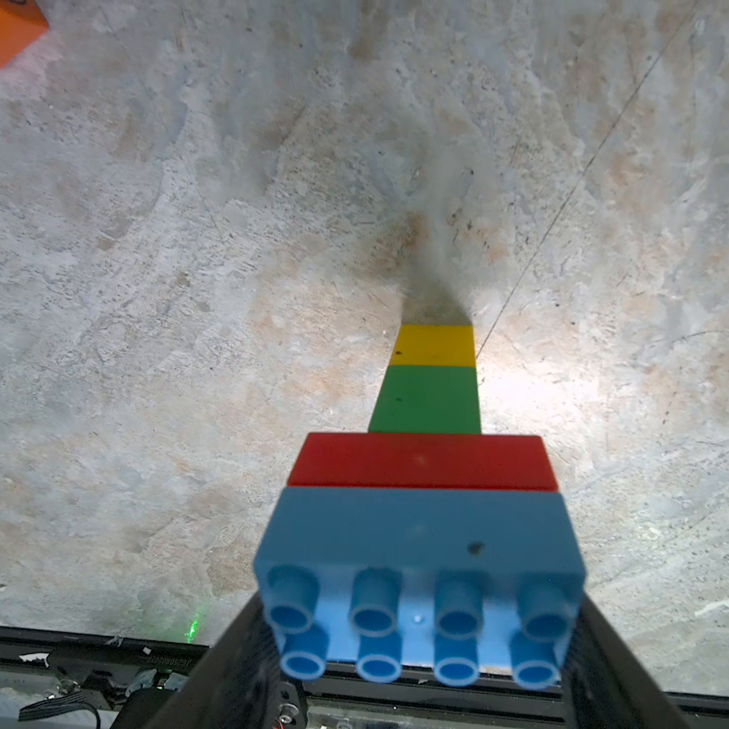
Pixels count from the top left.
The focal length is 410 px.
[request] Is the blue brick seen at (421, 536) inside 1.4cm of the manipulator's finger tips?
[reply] No.
